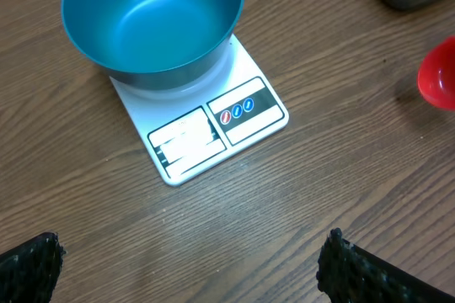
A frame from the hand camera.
* **the bowl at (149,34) ahead of fingertips along the gripper's pointing direction:** 26.3 centimeters
* **the bowl sideways correction:** 5.1 centimeters to the left
* **fingers to the scale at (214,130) forward along the gripper's pointing direction:** 20.2 centimeters
* **depth at the red scoop:** 25.6 centimeters
* **the scale lateral offset from the gripper axis:** 2.1 centimeters to the right
* **lateral correction for the red scoop:** 23.5 centimeters to the right
